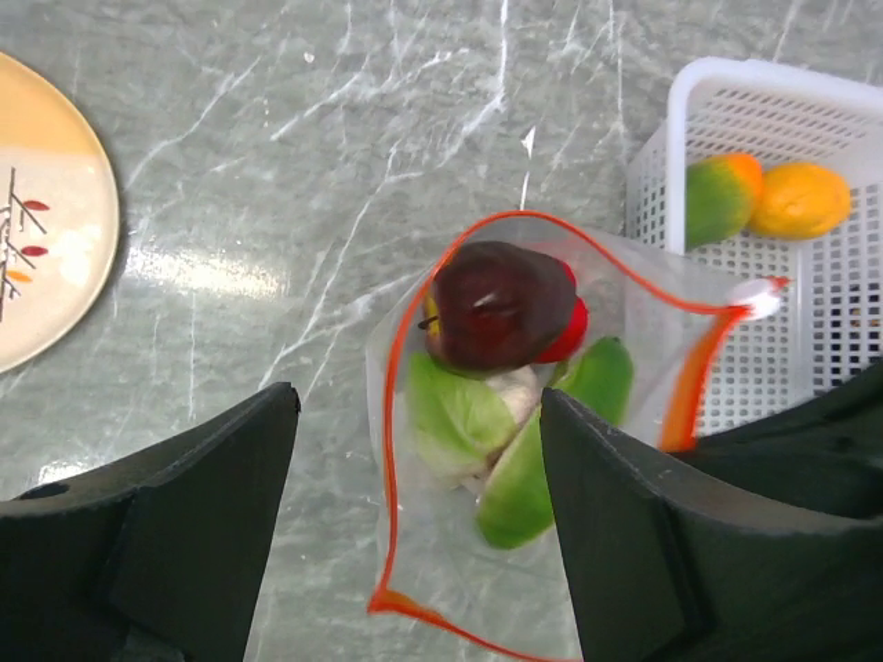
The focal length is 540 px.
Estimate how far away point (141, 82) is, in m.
0.351
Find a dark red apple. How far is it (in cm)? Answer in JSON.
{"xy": [495, 301], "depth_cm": 27.0}
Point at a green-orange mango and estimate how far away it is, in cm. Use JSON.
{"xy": [718, 199], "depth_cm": 40.2}
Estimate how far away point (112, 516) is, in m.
0.067
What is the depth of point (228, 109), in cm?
36.6
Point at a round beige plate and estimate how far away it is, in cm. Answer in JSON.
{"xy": [42, 248], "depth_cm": 32.5}
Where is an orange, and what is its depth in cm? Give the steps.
Location: (800, 200)
Edges: (799, 162), (799, 239)
Span in the image = 239 - 162 = 77 px
Physical span ≈ 6.3 cm
Distance = focal length × physical span / span in the image = 540 × 6.3 / 77 = 44.2 cm
